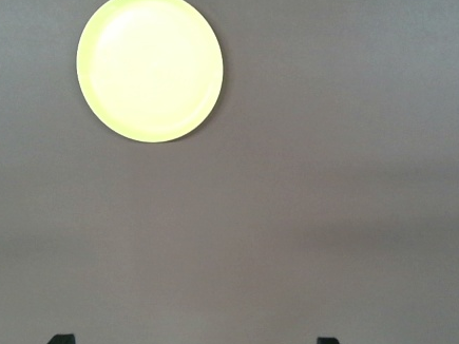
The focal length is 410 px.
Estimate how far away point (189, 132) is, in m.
0.556
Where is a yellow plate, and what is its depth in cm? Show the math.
Position in the image: (148, 50)
Opposite edges: (77, 66), (222, 66)
Apparent span = 222 - 77 = 145 px
True span ≈ 18.3 cm
Distance = focal length * true span / apparent span = 410 * 18.3 / 145 = 51.7 cm
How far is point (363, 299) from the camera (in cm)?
63.1
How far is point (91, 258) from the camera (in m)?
0.606
